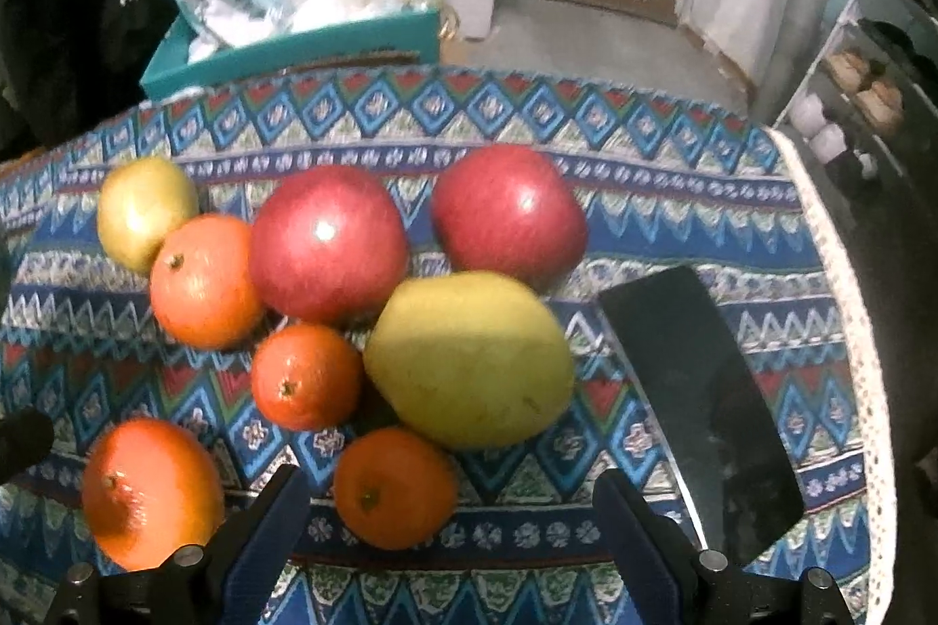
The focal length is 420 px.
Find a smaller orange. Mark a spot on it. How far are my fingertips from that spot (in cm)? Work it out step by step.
Where the fingertips would meet: pixel (451, 478), depth ≈ 12.9 cm
Smaller orange: pixel (396, 486), depth ≈ 13.4 cm
Forward = object depth - fingertip depth = 13.4 - 12.9 = 0.5 cm
Right of the fingertips ≈ -1.8 cm
Down from the fingertips ≈ 0.4 cm
Straight-line distance = √(forward² + right² + down²) = √(0.5² + (-1.8)² + 0.4²) = 1.9 cm
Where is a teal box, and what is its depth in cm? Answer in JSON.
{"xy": [407, 36], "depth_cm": 34.4}
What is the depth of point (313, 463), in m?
0.175
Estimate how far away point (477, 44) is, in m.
0.867
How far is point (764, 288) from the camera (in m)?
0.201
